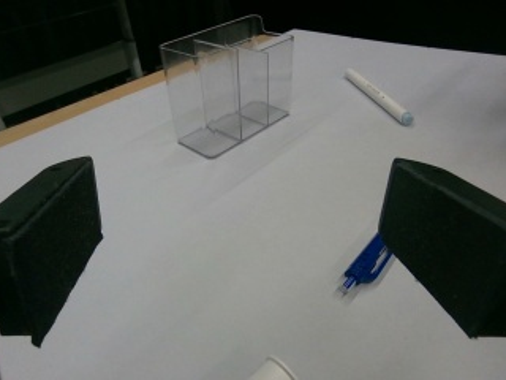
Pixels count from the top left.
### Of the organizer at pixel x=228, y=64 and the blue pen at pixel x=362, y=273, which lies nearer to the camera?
the blue pen

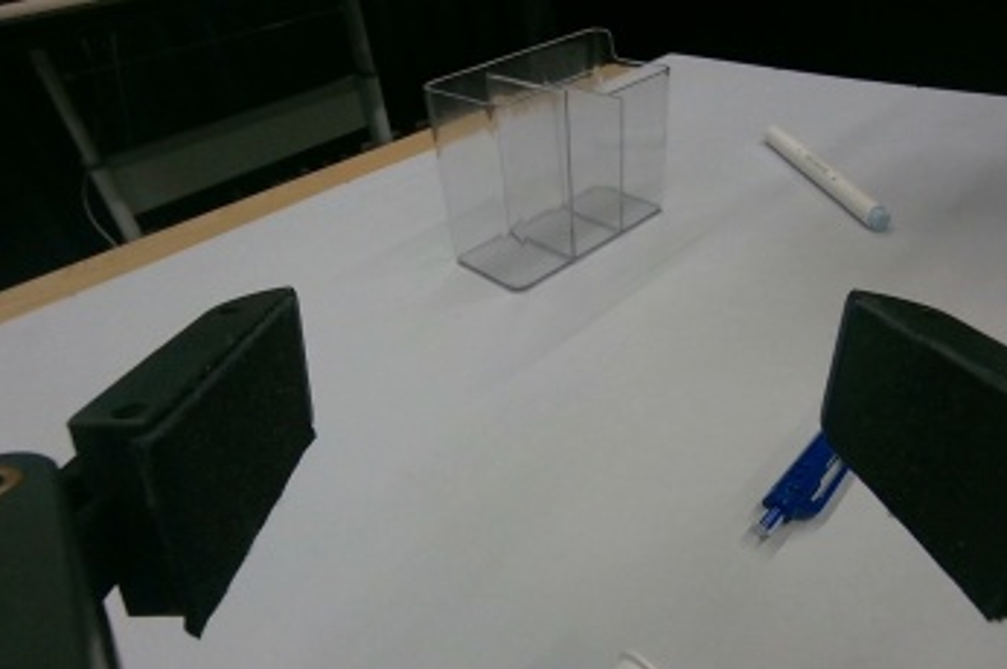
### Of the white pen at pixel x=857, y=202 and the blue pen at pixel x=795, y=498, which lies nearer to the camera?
the blue pen

